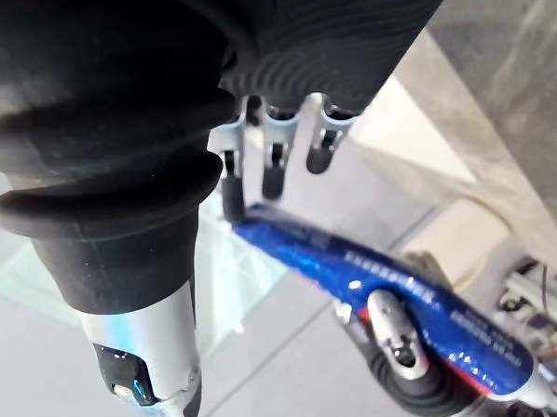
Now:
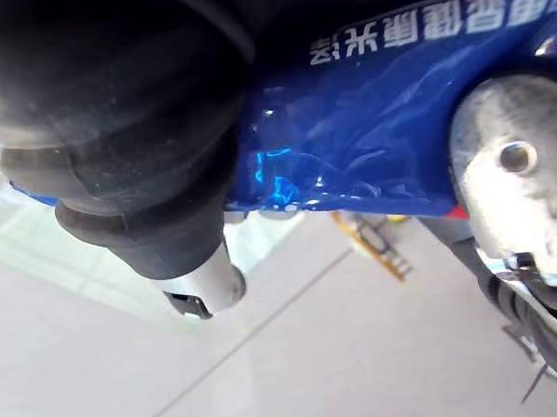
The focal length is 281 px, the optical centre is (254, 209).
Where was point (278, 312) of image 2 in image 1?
[278, 348]
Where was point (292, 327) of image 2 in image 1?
[293, 363]
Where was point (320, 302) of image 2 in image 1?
[319, 337]
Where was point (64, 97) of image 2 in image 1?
on the gripper
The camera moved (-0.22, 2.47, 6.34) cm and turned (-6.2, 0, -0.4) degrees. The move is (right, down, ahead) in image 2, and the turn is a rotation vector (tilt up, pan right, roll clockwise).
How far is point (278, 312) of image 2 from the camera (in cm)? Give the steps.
Same point in image 1: (278, 348)
Lens distortion: small
With the camera's turn undone = (278, 348) rotated by (6.2, 0, 0.4) degrees = (276, 312)
Parallax in x = 276 - 278 = -2 px, too small to triangulate
Depth ≈ 96.0 cm
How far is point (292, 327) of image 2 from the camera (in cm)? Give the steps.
Same point in image 1: (293, 363)
Lens distortion: small
With the camera's turn undone = (293, 363) rotated by (6.2, 0, 0.4) degrees = (290, 326)
Parallax in x = 290 - 292 = -2 px, too small to triangulate
Depth ≈ 98.4 cm
